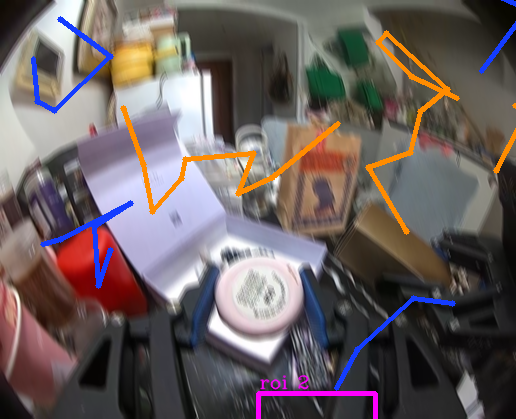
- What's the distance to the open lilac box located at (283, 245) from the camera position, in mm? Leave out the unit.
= 377
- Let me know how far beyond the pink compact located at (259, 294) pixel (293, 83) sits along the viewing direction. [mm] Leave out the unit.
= 1654
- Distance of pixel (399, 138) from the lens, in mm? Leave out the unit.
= 1245
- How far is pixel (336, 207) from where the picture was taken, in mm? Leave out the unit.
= 413
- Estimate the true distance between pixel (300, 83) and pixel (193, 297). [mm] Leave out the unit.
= 2120
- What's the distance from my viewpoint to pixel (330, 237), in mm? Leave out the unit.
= 437
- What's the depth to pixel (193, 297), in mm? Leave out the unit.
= 85
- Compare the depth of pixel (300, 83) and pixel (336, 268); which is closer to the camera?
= pixel (336, 268)
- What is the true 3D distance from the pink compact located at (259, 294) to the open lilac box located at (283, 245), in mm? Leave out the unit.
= 284
